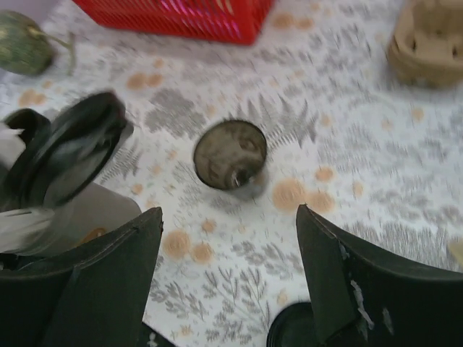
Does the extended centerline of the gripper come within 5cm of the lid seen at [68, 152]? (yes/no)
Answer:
no
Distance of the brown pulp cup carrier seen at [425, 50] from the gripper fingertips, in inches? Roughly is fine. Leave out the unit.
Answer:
15
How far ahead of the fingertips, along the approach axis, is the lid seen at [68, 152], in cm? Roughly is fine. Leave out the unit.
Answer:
2
